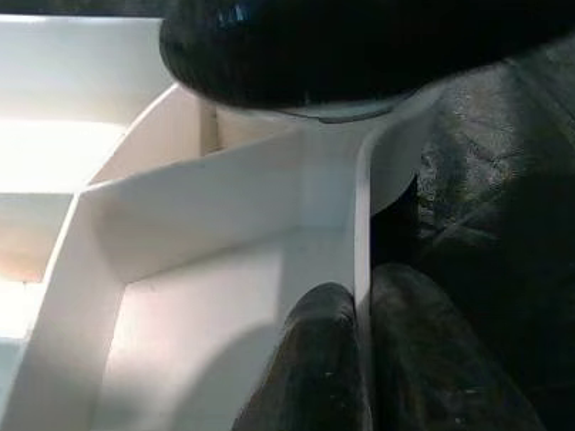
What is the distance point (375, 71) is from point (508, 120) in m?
0.084

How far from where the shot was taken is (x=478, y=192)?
13.6cm

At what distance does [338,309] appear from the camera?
8.1 centimetres

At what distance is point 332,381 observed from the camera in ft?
0.213

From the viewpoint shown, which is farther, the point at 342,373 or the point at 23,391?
the point at 23,391

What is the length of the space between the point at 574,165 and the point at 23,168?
0.482ft

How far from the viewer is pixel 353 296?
93 mm

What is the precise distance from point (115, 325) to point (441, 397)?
91 millimetres

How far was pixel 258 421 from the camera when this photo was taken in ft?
0.212

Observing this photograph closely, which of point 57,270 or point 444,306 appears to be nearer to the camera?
point 444,306

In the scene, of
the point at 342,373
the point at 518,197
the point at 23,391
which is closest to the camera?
the point at 342,373

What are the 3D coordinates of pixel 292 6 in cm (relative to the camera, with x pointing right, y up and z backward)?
(0.1, 2.5, -7.1)

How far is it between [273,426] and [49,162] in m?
0.131

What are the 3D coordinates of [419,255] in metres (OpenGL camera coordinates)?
(0.030, -0.009, -0.131)

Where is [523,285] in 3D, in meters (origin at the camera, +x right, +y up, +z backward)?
(0.049, -0.015, -0.120)

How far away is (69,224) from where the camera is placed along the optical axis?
0.377ft

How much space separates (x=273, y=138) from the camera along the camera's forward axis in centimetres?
11.9

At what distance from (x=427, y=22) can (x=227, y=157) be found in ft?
0.191

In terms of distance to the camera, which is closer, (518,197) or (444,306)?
(444,306)

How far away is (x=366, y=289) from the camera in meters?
0.090

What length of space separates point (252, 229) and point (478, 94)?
6.9 cm

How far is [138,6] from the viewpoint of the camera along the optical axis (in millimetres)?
203

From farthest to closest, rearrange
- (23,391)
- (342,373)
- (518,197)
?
(518,197)
(23,391)
(342,373)
